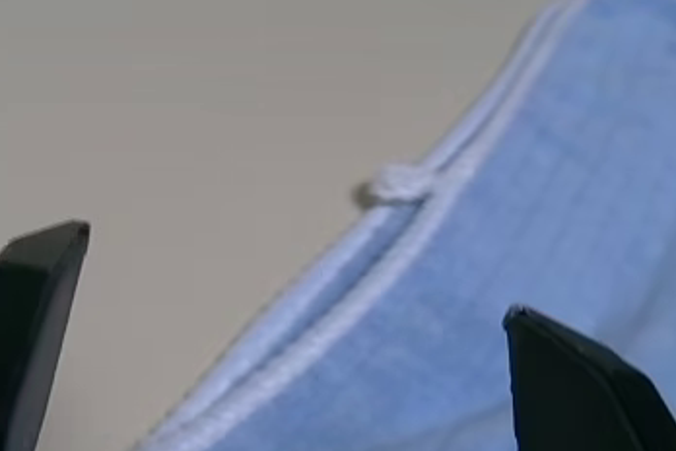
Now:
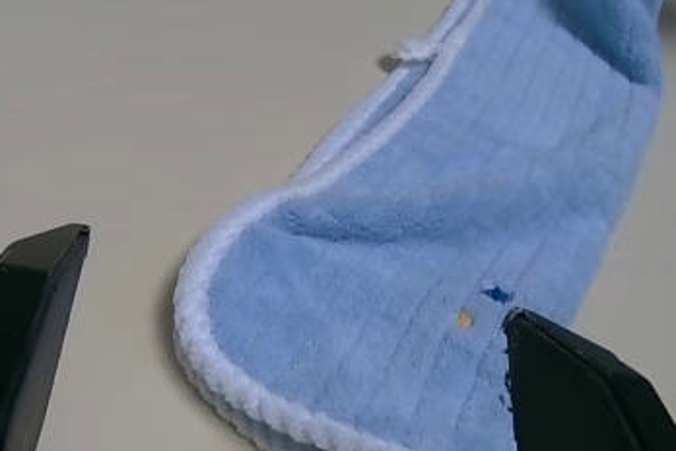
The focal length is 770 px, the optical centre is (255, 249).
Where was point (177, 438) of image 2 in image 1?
out of view
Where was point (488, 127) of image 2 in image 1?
[485, 318]
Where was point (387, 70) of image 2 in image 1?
[362, 208]
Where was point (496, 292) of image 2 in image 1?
out of view
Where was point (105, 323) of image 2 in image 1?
out of view
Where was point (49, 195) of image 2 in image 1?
out of view
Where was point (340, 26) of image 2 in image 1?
[312, 135]
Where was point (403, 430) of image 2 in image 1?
out of view
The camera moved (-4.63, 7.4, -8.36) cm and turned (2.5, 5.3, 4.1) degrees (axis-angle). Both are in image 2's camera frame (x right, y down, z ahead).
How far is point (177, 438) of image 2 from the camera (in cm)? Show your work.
Match in image 1: out of view, so can't triangulate
Depth by eye ≈ 19.8 cm
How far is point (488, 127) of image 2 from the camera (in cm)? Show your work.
Match in image 1: (485, 318)
Lens distortion: small
Without the rotation = (485, 318) rotated by (-2.5, -5.3, -4.1) degrees = (416, 336)
Shift in y = 336 - 127 = 209 px
Pixels from centre = 336 - 249 = 87 px
Depth = (focal length × move down - pixels from centre × move ahead) / shift = (770 × 7.4 - 87 × (-8.36)) / 209 = (5698 - (-727.32)) / 209 = 6425.32 / 209 = 30.7 cm
